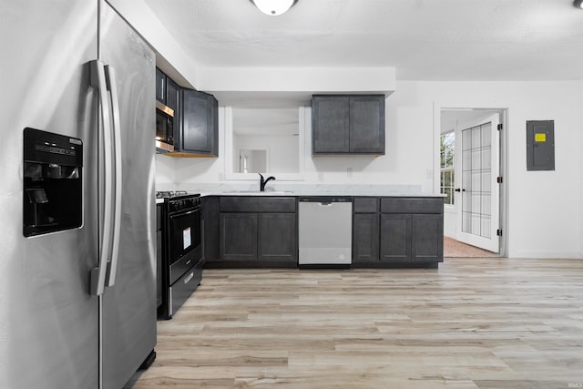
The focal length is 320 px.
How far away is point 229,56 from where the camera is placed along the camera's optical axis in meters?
3.45

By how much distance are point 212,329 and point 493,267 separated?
10.8 ft

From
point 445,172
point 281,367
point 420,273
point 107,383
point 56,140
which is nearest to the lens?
point 56,140

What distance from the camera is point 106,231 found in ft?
3.60

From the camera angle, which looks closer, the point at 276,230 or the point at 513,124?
the point at 276,230

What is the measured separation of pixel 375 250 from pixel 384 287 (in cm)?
68

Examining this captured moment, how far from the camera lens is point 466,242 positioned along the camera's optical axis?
5.21 meters

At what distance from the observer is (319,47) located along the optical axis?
3211 mm

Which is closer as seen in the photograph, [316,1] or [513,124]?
[316,1]

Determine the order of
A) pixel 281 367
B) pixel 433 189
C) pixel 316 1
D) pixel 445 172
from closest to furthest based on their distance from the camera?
pixel 281 367 < pixel 316 1 < pixel 433 189 < pixel 445 172

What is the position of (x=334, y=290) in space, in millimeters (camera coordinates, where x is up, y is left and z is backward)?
(-871, -394, -2887)

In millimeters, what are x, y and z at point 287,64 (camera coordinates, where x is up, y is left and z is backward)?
(1498, 47, -3645)

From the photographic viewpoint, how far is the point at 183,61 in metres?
3.27

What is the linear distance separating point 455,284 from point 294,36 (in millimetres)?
2817

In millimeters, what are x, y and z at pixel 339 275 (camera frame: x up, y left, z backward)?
(-863, -509, -3375)

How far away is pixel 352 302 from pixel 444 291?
3.07ft

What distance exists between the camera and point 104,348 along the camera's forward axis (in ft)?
3.92

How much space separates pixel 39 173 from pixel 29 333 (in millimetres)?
439

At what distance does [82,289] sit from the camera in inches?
42.3

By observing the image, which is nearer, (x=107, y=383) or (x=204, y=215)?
(x=107, y=383)

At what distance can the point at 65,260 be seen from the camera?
3.26ft

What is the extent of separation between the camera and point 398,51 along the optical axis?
3309 millimetres

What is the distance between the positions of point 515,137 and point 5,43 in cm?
508
